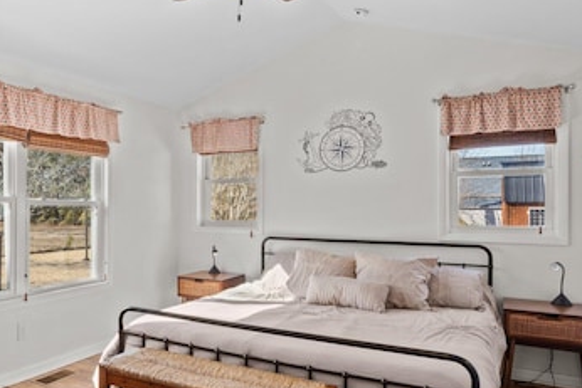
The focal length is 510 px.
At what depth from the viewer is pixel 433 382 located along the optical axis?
2364 mm

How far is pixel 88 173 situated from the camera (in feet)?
14.6

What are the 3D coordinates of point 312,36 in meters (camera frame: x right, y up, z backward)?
(0.16, 1.45, -4.85)

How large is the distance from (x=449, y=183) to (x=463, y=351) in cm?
197

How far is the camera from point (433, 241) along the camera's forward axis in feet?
14.6

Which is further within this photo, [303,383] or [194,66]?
[194,66]

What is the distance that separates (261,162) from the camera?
16.5 feet

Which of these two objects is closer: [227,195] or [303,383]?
[303,383]

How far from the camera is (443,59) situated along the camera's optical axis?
449 cm

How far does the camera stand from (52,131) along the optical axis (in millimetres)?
3797

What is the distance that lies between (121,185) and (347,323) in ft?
8.46

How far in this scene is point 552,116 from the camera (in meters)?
4.12

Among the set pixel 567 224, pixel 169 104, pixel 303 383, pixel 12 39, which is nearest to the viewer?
pixel 303 383

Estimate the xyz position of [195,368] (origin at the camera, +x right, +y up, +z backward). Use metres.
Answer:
(-0.50, -0.91, -2.59)

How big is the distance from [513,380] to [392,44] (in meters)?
2.84

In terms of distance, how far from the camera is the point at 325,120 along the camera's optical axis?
15.9ft

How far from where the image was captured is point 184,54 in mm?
4359

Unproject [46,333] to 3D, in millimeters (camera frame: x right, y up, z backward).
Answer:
(-1984, -1137, -3847)

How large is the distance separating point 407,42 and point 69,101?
2869mm

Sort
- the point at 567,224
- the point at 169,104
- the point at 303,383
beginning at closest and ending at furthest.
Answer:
the point at 303,383 < the point at 567,224 < the point at 169,104

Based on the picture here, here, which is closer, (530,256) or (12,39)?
(12,39)

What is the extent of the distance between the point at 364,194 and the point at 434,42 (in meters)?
1.36

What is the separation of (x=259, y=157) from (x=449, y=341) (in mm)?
2683
